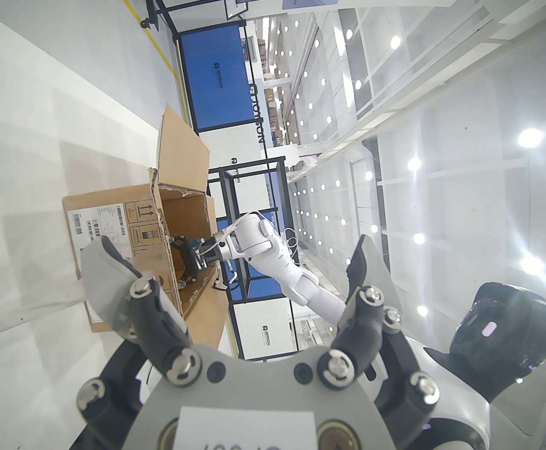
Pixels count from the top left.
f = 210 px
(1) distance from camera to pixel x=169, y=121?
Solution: approx. 317 mm
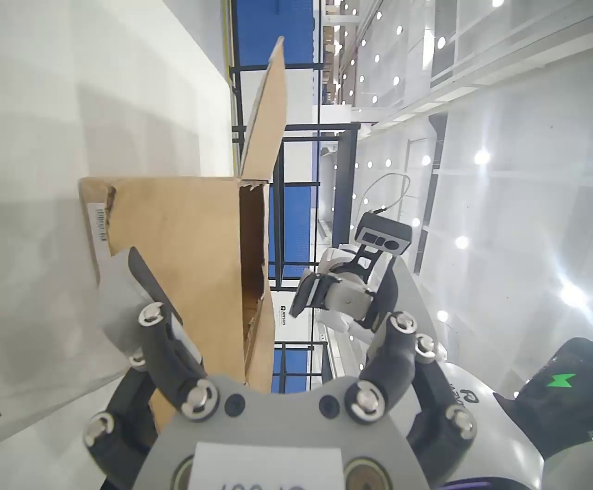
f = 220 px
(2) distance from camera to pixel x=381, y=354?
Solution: approx. 71 mm
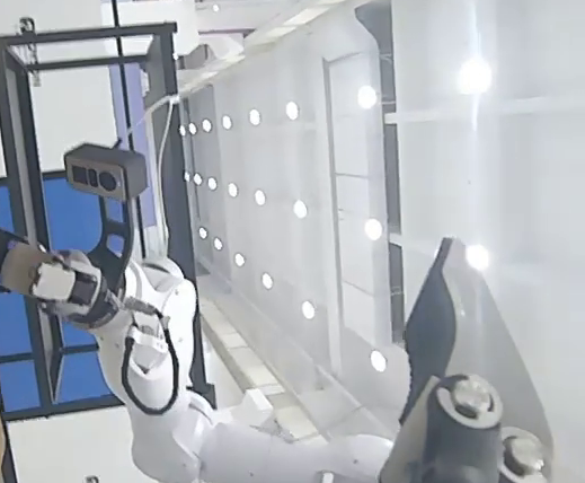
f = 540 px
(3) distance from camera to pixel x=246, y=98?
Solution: approx. 6789 mm
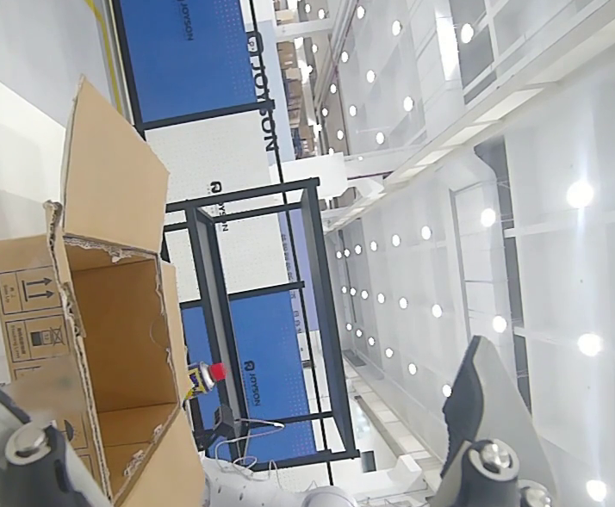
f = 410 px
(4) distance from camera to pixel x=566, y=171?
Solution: approx. 4737 mm
